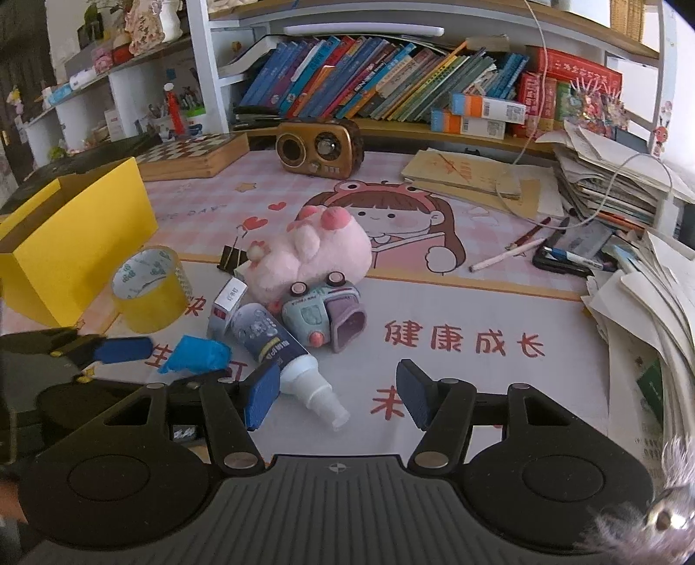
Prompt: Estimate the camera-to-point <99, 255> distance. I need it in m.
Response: Around 0.321 meters

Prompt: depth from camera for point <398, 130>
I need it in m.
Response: Around 0.572 meters

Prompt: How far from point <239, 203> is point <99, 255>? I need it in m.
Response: Around 0.217 meters

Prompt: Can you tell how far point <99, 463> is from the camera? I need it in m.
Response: Around 0.046 meters

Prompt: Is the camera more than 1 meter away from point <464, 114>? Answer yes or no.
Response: No

